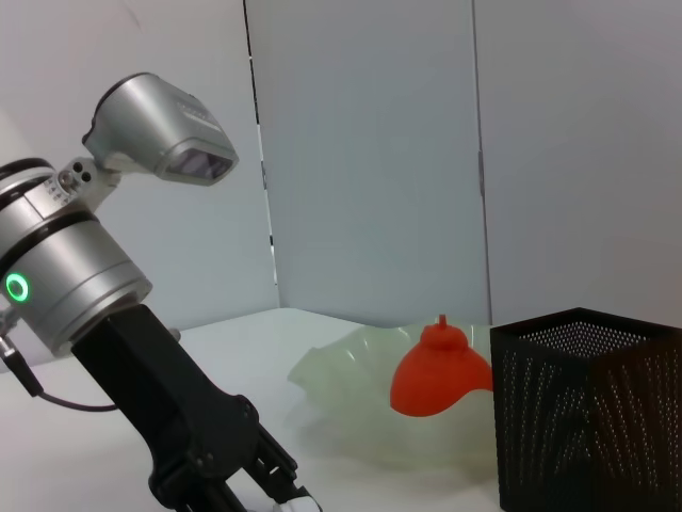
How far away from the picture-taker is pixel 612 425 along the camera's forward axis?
0.32 meters

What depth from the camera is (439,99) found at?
701 millimetres

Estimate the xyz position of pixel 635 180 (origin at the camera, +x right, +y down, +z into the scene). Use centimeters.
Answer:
(24.4, -6.5, 55.3)

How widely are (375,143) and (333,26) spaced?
0.16 metres

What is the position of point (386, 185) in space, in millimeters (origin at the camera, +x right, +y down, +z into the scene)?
(46, -89, 787)

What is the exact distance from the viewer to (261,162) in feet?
3.19

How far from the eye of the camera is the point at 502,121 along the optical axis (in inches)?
25.43

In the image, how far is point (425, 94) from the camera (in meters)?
0.71

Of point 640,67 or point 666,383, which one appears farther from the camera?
point 640,67

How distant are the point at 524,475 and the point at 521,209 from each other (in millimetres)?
341

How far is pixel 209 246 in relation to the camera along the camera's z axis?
93.7cm

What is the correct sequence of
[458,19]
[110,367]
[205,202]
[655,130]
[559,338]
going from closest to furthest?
1. [110,367]
2. [559,338]
3. [655,130]
4. [458,19]
5. [205,202]

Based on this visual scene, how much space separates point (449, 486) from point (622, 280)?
0.27 meters

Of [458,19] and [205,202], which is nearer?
[458,19]

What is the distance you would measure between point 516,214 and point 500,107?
108mm

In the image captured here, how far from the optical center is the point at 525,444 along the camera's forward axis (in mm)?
356

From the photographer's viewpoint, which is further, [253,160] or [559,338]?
[253,160]

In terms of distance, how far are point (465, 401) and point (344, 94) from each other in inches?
20.22

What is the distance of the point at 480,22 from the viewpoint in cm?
64.5

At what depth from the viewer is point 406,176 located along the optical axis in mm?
760

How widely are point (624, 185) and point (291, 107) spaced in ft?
1.60

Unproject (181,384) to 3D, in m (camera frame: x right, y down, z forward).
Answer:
(-0.083, 0.064, 0.325)

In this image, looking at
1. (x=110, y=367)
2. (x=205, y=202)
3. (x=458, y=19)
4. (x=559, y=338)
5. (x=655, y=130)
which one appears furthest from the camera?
(x=205, y=202)
